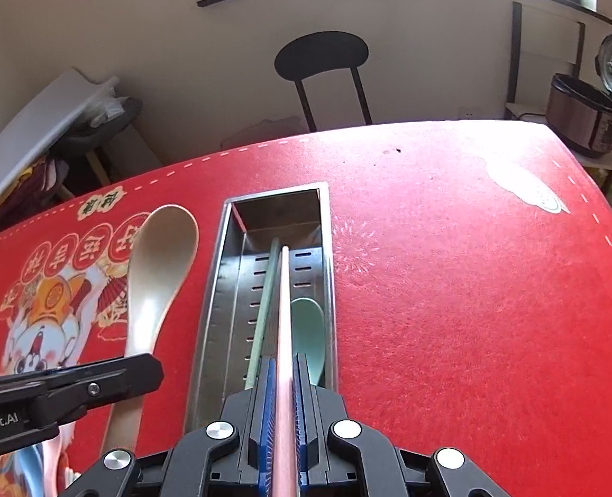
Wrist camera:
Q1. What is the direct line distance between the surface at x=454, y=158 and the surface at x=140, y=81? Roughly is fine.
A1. 108 centimeters

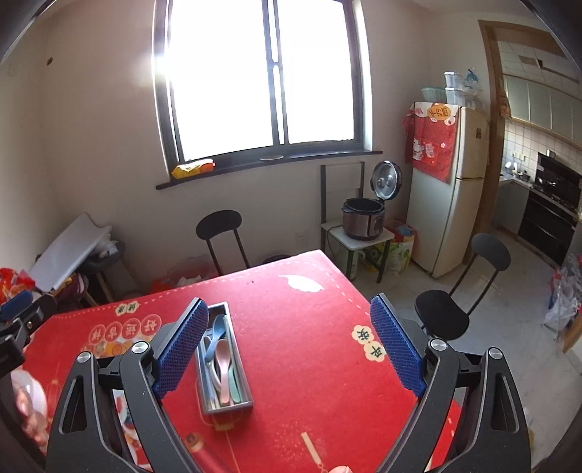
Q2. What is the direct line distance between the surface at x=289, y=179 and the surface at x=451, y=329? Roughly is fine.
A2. 123 centimeters

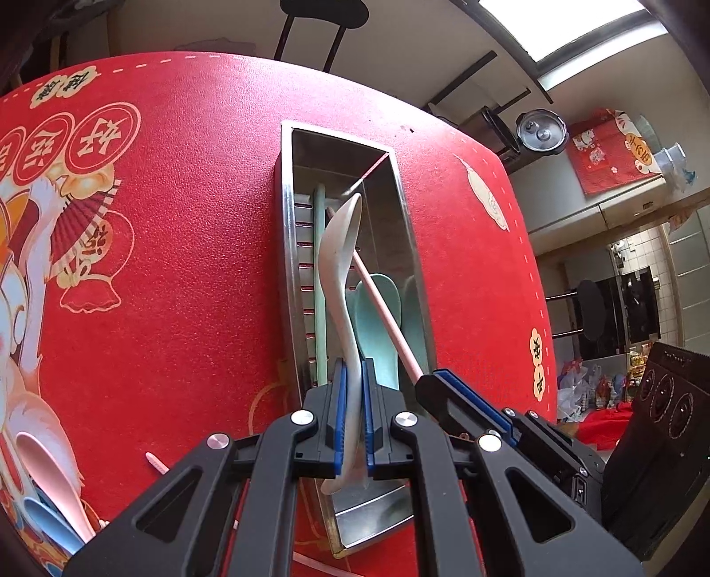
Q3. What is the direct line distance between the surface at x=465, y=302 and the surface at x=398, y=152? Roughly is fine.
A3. 18 centimeters

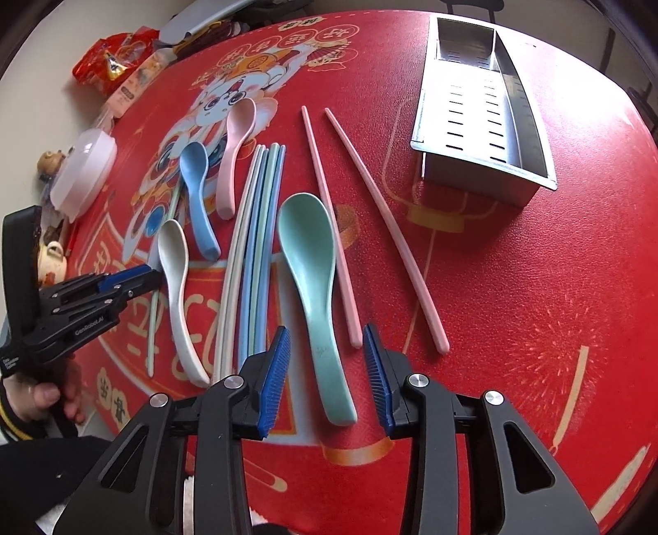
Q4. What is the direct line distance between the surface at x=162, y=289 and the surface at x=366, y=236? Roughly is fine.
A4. 19 centimeters

